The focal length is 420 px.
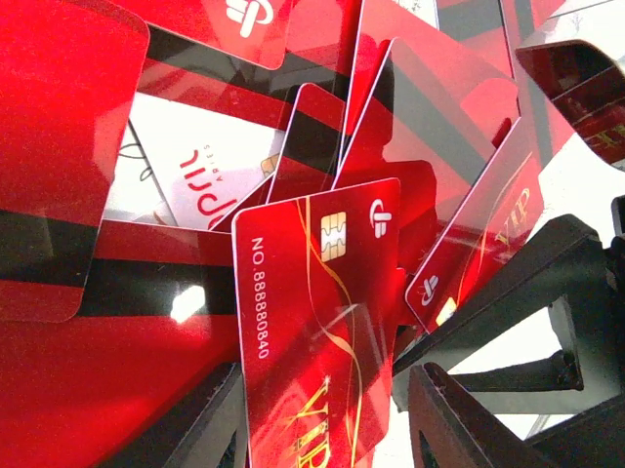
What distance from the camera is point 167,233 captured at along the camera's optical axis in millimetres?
82

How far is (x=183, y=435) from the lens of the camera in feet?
0.211

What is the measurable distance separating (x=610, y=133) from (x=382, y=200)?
0.057 meters

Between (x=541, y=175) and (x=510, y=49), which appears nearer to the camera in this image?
(x=510, y=49)

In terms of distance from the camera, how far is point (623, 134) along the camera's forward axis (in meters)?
0.096

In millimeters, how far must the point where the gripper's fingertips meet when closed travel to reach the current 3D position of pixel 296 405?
12

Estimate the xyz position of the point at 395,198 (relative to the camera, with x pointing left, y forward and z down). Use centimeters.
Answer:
(-2.2, 11.2, -1.0)

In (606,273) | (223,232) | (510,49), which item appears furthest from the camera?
(510,49)

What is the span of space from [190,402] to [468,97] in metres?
0.119

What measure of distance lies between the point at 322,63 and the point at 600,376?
12.5 cm

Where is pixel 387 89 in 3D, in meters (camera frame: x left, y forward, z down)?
(-0.020, 0.111, -0.038)

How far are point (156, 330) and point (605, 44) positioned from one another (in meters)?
0.099

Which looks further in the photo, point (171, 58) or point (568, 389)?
point (568, 389)

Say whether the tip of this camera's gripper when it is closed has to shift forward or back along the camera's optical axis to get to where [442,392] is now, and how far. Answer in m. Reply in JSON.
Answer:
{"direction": "back", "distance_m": 0.019}

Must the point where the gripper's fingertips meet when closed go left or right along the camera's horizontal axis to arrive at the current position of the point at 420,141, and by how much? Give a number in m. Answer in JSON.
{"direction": "right", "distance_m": 0.028}

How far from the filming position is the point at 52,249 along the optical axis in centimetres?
7.1

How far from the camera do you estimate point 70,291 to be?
74mm

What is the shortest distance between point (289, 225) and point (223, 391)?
35 mm

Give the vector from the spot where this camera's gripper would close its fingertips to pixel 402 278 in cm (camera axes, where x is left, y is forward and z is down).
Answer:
(-2.3, 3.0, -2.1)

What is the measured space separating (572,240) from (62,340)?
0.414ft

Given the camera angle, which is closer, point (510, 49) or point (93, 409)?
point (93, 409)

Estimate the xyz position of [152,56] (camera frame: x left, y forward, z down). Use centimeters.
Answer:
(2.9, 7.6, -3.2)

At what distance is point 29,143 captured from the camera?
6.6 centimetres

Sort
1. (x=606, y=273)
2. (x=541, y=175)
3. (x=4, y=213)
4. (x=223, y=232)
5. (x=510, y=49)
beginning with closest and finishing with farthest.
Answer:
(x=4, y=213)
(x=223, y=232)
(x=606, y=273)
(x=510, y=49)
(x=541, y=175)

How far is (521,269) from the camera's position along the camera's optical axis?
0.408 feet

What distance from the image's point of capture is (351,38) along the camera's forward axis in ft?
0.335

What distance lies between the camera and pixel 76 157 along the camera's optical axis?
0.232 ft
